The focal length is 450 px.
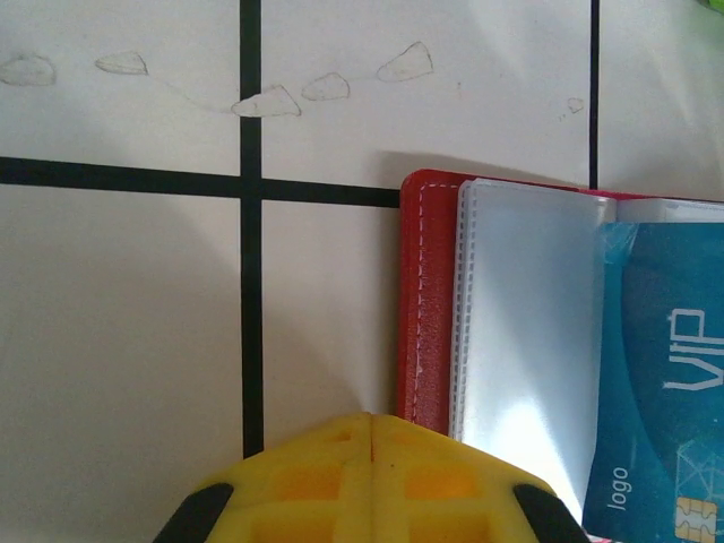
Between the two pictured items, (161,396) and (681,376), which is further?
(681,376)

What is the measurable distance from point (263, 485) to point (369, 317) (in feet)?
0.132

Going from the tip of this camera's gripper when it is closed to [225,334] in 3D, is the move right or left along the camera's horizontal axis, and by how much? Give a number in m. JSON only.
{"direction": "left", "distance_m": 0.026}

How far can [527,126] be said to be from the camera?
0.378 feet

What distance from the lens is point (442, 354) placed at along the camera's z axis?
92mm

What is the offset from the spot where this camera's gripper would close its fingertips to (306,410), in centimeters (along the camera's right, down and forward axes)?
(-1.2, -0.7, -0.6)

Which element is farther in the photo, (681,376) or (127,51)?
(681,376)

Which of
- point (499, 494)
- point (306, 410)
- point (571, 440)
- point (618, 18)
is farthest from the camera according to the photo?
point (618, 18)

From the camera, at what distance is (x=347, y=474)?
2.64 inches

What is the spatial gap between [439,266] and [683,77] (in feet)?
0.421

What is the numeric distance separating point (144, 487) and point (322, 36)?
8.8 cm

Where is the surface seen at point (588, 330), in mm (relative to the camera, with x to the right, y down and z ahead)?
(58, 14, 112)

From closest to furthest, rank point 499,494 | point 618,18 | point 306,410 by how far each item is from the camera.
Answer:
point 499,494 < point 306,410 < point 618,18

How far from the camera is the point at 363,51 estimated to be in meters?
0.092

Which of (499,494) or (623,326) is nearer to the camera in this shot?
(499,494)

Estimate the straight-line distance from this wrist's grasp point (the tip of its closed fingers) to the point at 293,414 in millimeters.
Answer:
17

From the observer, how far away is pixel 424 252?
9.0cm

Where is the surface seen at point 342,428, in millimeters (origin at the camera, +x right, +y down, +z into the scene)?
(-3, 29, 83)

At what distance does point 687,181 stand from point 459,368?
12.2 cm

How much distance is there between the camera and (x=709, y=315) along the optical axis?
100 millimetres

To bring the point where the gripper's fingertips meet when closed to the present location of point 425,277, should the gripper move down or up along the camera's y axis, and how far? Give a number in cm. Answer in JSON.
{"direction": "up", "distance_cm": 3.3}

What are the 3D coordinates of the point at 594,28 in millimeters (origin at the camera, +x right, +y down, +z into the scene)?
(67, -70, 127)

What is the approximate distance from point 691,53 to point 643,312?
0.105 m

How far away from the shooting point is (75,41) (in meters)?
0.068

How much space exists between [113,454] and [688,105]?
193mm

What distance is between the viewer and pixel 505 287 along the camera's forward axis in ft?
0.317

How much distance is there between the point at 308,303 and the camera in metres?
0.088
